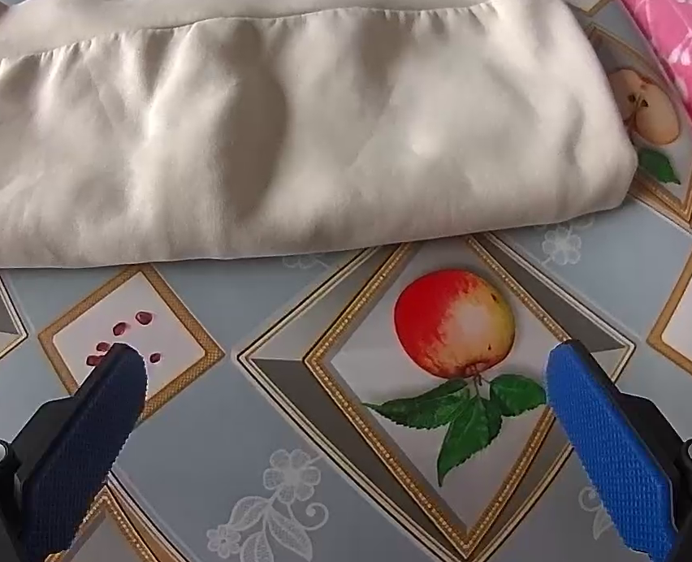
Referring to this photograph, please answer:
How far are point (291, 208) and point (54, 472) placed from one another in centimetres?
16.3

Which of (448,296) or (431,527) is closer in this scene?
(431,527)

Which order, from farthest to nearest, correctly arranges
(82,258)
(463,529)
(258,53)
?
(258,53), (82,258), (463,529)

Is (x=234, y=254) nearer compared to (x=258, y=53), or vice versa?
(x=234, y=254)

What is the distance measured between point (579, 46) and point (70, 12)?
338mm

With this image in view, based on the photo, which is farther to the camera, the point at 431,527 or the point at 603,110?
the point at 603,110

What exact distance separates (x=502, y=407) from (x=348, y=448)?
0.223 feet

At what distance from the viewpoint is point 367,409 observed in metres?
0.203

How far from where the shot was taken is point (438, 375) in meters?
0.212

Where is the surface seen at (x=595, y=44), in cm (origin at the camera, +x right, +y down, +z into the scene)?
(18.5, -16.8, 30.3)

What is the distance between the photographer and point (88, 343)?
0.676 ft

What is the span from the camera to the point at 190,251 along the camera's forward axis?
8.44 inches

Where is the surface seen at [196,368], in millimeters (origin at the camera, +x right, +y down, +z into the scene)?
(-64, 39, 207)

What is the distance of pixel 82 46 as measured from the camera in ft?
0.836

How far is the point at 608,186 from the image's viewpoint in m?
0.233

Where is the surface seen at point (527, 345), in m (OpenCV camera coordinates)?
(0.083, 0.031, 0.220)

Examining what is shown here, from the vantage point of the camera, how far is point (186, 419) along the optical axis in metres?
0.196

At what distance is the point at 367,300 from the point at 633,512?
167mm

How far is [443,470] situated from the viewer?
0.630 ft

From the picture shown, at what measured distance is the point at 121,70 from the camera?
0.820ft

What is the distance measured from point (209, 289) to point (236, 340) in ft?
0.095

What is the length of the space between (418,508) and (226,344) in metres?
0.107

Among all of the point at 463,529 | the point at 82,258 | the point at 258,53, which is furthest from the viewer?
the point at 258,53
